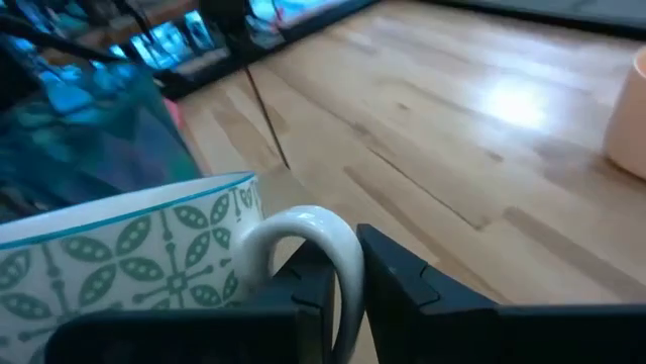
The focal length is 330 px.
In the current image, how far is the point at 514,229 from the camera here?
27.8cm

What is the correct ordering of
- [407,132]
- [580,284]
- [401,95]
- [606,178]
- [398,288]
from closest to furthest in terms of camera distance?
1. [398,288]
2. [580,284]
3. [606,178]
4. [407,132]
5. [401,95]

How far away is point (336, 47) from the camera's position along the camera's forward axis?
64.0 cm

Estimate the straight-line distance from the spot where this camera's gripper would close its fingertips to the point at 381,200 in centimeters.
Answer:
23.6

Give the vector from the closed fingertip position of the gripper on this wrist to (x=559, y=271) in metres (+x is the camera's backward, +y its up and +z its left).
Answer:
(-0.135, -0.049, -0.168)

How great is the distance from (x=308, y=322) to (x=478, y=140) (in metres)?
0.38

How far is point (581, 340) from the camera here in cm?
3.6

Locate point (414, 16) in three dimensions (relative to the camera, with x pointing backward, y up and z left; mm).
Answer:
(-647, 327, -183)

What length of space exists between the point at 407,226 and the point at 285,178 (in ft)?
0.43

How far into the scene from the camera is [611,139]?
290mm

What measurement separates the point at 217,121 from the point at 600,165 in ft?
1.67

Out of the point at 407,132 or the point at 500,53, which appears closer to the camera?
the point at 407,132

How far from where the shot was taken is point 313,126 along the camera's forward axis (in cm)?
46.9

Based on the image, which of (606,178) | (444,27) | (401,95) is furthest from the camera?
(444,27)

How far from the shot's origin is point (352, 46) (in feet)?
2.05

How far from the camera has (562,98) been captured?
374 mm

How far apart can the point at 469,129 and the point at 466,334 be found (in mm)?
374

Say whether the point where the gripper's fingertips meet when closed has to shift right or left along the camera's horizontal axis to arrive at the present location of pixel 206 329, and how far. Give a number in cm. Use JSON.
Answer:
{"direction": "left", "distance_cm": 2.3}

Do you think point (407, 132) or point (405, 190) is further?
point (407, 132)

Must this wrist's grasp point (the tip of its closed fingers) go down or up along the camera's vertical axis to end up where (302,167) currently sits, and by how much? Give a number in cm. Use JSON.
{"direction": "up", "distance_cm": 3.7}

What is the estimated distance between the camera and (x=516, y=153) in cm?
33.5

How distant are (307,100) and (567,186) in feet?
1.19

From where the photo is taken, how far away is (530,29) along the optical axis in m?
0.50

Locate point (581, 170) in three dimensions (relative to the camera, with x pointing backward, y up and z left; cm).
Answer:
(-30.1, 1.1, -24.0)

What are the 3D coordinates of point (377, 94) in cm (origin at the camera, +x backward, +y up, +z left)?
(-48.3, 12.9, -8.1)

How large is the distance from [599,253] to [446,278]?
25.6cm

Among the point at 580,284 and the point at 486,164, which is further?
the point at 486,164
